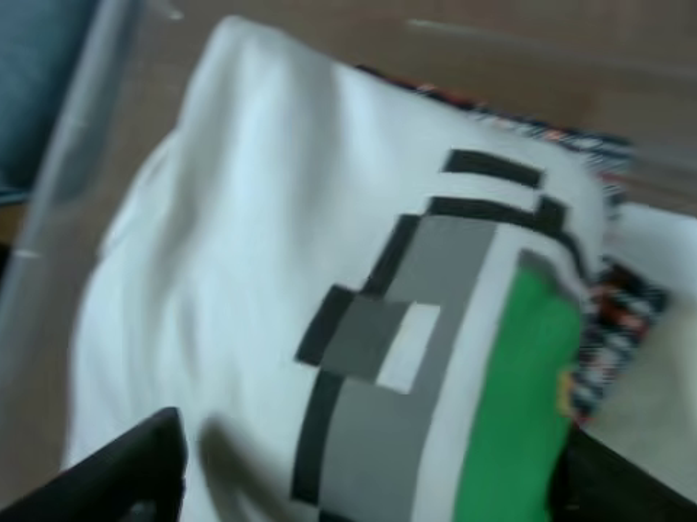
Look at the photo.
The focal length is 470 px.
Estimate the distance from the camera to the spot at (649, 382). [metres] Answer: 0.161
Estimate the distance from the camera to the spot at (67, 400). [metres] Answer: 0.198
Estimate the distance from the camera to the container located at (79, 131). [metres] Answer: 0.168
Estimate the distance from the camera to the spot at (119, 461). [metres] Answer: 0.070
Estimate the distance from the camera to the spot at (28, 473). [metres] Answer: 0.195
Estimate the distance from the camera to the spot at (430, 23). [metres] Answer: 0.266
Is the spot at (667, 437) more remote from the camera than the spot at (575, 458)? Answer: yes
